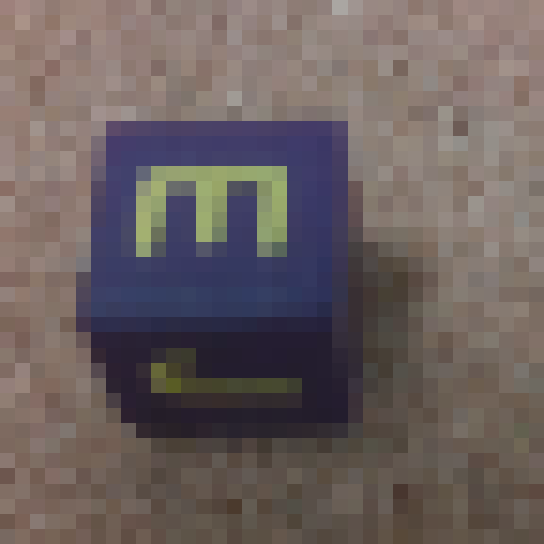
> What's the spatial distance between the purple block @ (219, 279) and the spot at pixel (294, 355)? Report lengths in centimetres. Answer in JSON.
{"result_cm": 1.5}
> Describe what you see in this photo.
A dark purple block with yellowish markings on two of its faces sits on a speckled brown surface. The picture is quite blurry, and nothing else is clearly visible around the block.
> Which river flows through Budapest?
The Danube
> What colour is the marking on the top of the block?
The marking is yellow-green.
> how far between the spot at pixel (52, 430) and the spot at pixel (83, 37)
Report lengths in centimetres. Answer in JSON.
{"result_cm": 7.7}
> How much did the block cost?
Can't tell from the photo.
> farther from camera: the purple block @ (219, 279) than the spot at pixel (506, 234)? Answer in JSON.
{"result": false}
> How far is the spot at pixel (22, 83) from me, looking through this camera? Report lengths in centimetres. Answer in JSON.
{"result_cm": 27.9}
